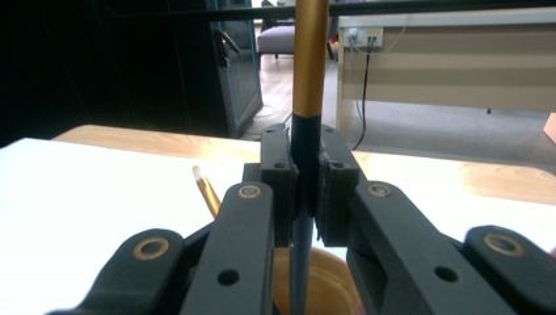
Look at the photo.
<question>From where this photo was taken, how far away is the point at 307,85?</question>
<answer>Approx. 3.3 inches</answer>
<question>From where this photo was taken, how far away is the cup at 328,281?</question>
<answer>Approx. 6.1 inches</answer>
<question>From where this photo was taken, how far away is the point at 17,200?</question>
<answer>Approx. 13.6 inches</answer>
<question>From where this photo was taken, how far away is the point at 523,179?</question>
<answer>Approx. 13.2 inches</answer>
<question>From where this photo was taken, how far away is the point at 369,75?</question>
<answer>Approx. 54.5 inches</answer>
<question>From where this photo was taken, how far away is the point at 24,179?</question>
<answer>Approx. 15.2 inches</answer>
